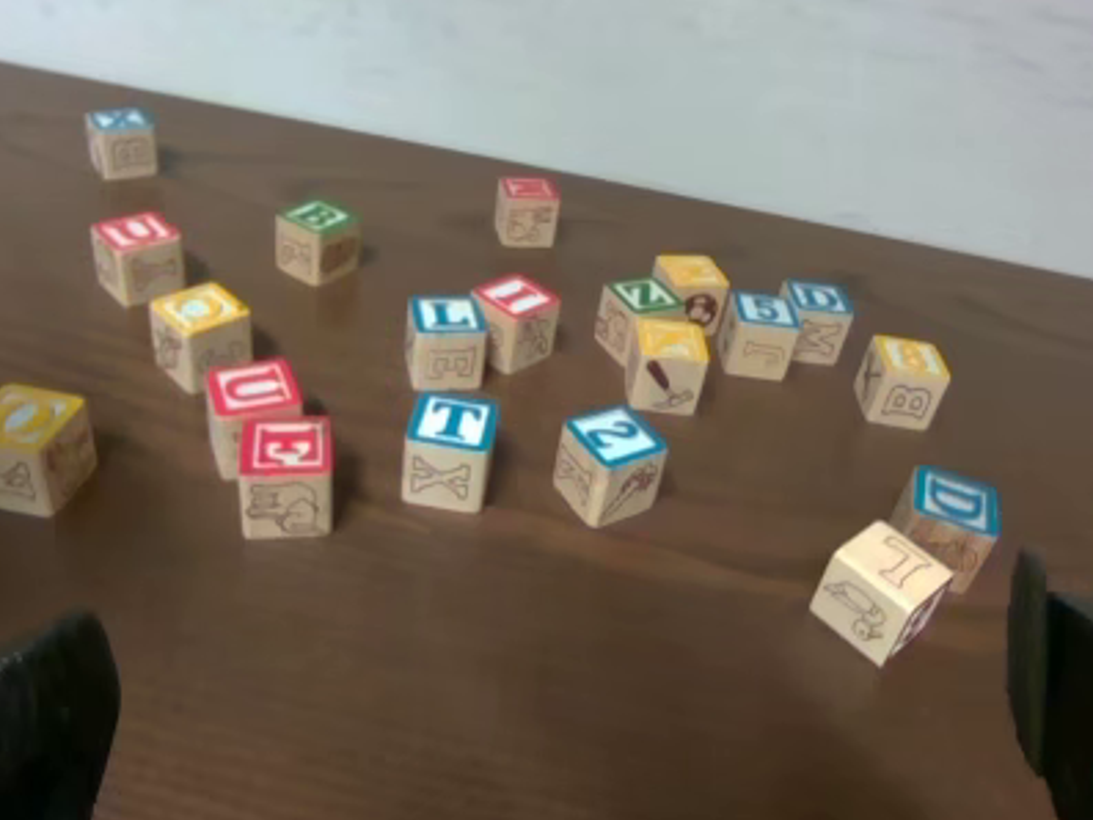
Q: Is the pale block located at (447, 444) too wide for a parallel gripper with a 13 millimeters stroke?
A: Yes.
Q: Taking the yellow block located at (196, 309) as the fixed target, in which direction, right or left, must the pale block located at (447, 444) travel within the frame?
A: Left.
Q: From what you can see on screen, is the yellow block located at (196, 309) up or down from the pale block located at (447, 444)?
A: Up.
